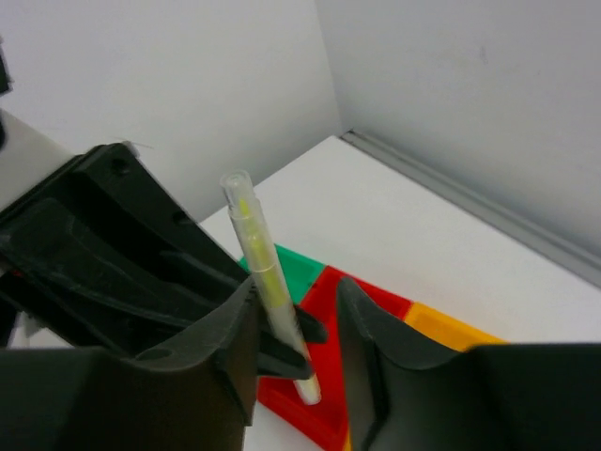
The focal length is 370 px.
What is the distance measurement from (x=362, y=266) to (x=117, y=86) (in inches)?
19.72

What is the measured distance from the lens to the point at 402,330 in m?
0.090

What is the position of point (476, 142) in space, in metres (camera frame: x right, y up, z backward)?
(0.271, 0.136, -0.581)

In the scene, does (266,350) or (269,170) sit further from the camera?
(269,170)

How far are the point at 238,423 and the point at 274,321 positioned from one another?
0.054m

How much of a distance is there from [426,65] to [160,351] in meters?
0.617

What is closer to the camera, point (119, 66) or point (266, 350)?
point (266, 350)

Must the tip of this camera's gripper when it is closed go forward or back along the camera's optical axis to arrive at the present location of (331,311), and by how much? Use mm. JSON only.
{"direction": "forward", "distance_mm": 352}

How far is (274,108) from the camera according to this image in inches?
31.70

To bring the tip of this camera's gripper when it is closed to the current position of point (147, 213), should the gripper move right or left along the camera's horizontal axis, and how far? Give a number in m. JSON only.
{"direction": "left", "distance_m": 0.062}

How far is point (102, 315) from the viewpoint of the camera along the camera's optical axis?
0.481 ft

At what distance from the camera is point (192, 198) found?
0.809 metres

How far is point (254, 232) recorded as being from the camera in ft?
0.384

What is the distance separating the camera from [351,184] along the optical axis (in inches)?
26.91

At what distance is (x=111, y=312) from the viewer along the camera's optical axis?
0.149m

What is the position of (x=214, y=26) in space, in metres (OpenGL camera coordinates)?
(-0.161, 0.358, -0.650)

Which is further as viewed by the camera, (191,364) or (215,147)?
(215,147)

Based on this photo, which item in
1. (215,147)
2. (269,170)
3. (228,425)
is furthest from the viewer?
(269,170)

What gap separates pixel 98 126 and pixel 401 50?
1.737 ft

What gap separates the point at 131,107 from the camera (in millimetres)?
644

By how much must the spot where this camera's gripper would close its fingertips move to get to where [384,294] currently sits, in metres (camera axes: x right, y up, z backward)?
(0.094, -0.053, -0.279)

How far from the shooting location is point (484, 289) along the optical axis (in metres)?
0.482

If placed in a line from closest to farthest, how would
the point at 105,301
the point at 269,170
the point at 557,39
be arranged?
the point at 105,301, the point at 557,39, the point at 269,170

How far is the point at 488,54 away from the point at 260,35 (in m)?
0.422

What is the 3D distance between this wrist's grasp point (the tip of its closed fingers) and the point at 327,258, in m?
0.438

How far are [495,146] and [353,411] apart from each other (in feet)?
1.825

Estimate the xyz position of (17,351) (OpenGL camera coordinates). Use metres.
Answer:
(-0.028, -0.012, -0.035)
